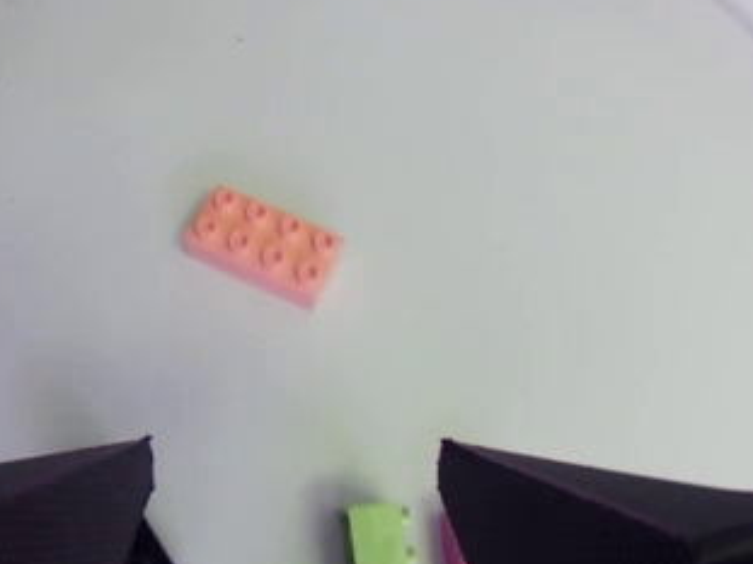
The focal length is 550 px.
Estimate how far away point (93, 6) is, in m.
0.31
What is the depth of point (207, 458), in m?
0.22
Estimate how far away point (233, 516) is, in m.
0.21
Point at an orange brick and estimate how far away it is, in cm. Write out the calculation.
Location: (279, 252)
Opposite edges: (198, 216), (331, 275)
Size in the image = sqrt((331 - 198)^2 + (275 - 216)^2) = 145 px
Actual size ≈ 6.2 cm
Depth = focal length * actual size / size in the image = 550 * 6.2 / 145 = 23.5 cm
